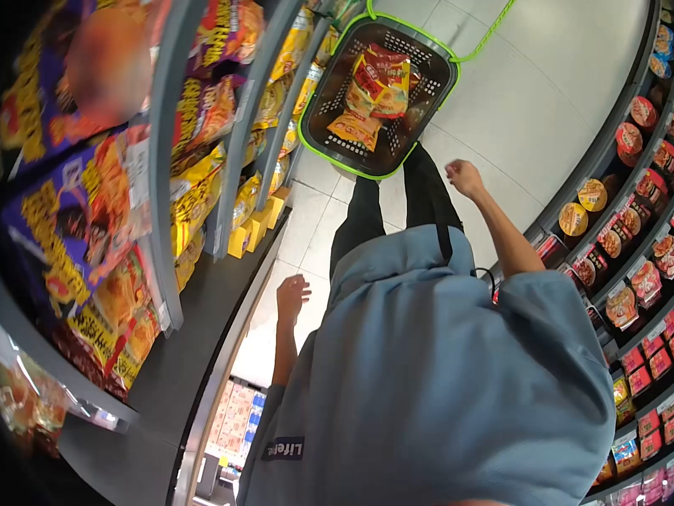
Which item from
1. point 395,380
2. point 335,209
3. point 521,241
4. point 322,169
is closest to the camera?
point 395,380

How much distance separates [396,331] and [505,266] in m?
0.268

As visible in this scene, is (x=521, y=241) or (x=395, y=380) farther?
(x=521, y=241)

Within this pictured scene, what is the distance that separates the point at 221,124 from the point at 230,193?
0.757ft

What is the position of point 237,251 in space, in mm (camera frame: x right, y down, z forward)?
(-421, -4, 1030)

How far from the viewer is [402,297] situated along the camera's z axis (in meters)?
0.346

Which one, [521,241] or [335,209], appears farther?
[335,209]

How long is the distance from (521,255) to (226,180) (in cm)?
67.9

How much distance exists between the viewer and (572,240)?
3.447 feet

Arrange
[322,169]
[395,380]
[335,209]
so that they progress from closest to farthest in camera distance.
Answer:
[395,380] < [322,169] < [335,209]

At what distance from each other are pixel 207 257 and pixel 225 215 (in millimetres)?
344

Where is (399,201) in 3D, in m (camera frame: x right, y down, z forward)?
(0.329, -0.273, 1.321)

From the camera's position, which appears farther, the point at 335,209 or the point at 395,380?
the point at 335,209

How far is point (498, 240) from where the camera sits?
0.419m

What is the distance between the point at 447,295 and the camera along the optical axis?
0.317 m

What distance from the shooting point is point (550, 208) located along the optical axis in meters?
1.130

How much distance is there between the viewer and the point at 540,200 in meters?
1.153

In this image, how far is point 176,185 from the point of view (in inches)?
15.06

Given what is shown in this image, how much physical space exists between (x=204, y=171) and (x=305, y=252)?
1.270 m

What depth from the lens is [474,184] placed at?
47.8 cm

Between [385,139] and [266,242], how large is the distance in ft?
2.396

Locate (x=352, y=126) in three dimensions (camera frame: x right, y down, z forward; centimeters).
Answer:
(5.6, -52.0, 97.0)

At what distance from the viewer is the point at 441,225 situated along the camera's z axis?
19.76 inches
